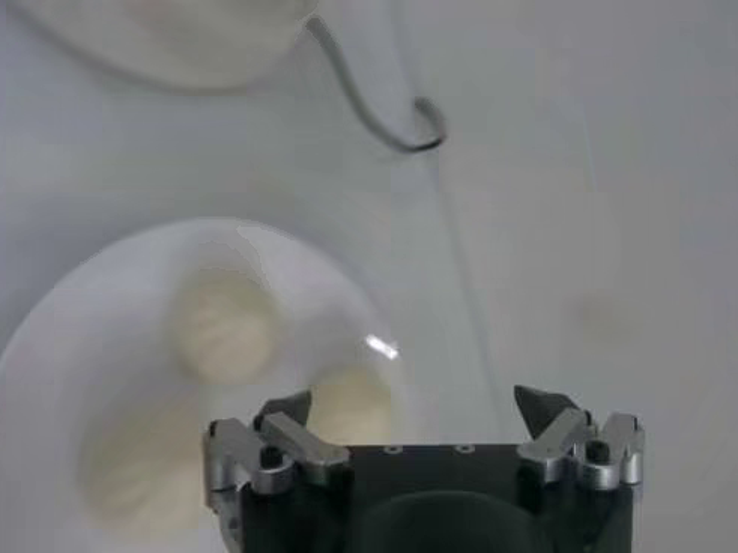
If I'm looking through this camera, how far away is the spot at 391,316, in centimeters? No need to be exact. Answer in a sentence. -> The range from the camera to the spot at 391,316 is 50 centimeters.
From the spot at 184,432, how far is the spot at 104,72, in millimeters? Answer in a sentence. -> The spot at 104,72 lies at a distance from the spot at 184,432 of about 267 millimeters.
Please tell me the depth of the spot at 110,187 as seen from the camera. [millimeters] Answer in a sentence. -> In this image, the depth of the spot at 110,187 is roughly 354 millimeters.
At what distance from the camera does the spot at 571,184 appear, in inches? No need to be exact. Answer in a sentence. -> From the lens, the spot at 571,184 is about 21 inches away.
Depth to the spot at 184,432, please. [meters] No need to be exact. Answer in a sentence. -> From the lens, the spot at 184,432 is about 0.33 meters away.
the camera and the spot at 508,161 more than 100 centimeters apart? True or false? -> False.
